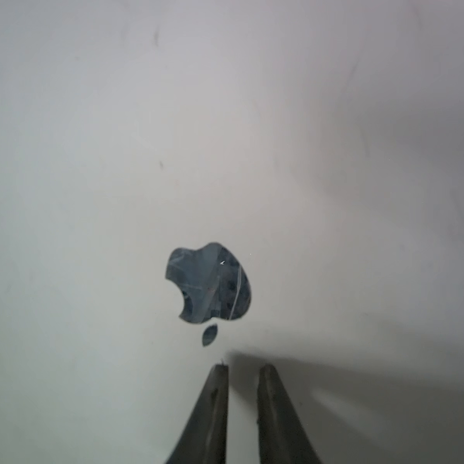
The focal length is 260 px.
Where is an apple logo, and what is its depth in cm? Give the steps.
Position in the image: (205, 271)
Endpoints: (202, 247), (213, 317)
Span in the image = √((213 − 202)² + (317 − 247)²) = 71 px
True span ≈ 2.7 cm
Distance from the camera = focal length × true span ÷ span in the image = 260 × 2.7 ÷ 71 = 9.9 cm
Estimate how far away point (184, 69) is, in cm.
9.7
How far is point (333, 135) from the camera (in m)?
0.085
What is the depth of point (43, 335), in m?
0.133
